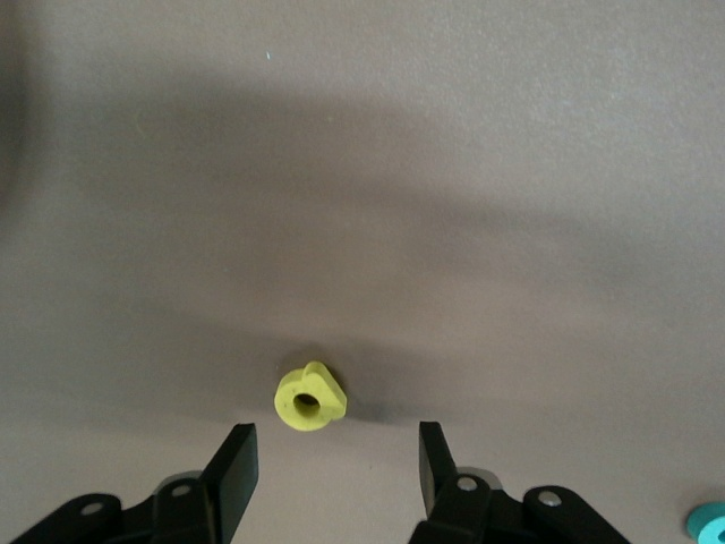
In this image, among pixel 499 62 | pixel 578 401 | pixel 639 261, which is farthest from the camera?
pixel 578 401

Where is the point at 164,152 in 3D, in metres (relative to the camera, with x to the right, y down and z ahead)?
(-0.066, -0.041, 0.143)

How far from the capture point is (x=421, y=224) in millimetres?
151

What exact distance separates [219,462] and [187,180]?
90 millimetres

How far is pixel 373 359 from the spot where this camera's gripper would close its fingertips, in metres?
0.033

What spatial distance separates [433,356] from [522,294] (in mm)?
41

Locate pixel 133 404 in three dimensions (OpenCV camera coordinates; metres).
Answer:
(-0.096, 0.053, 0.180)

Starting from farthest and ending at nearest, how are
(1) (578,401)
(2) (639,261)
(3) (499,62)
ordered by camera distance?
(1) (578,401) > (2) (639,261) > (3) (499,62)

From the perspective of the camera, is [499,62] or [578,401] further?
[578,401]

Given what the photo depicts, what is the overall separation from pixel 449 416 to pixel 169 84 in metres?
0.158

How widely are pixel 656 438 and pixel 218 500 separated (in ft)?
0.579

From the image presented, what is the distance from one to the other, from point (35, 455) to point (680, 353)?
0.893ft

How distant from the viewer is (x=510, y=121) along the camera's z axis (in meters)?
0.139

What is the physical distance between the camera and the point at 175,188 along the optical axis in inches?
5.81

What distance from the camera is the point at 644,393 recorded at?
6.94 inches

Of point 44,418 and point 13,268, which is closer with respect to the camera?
point 13,268

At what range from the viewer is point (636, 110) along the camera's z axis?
0.137 meters

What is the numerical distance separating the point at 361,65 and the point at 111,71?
3.05 inches

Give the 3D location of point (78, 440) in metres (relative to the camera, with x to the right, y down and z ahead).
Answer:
(-0.124, 0.070, 0.188)

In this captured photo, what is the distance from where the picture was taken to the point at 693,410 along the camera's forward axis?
17.9cm

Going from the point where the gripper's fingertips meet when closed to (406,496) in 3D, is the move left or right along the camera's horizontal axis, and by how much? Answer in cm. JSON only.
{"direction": "right", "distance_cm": 2.8}

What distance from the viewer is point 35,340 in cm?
16.9

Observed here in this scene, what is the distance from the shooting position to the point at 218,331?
168mm

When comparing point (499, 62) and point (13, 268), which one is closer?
point (499, 62)

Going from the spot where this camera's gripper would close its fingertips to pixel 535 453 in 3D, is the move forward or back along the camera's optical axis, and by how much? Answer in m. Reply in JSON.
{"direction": "forward", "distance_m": 0.024}

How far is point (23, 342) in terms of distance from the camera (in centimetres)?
17.0

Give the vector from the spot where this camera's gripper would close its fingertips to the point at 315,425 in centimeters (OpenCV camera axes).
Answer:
(-1.0, -0.3, 1.2)
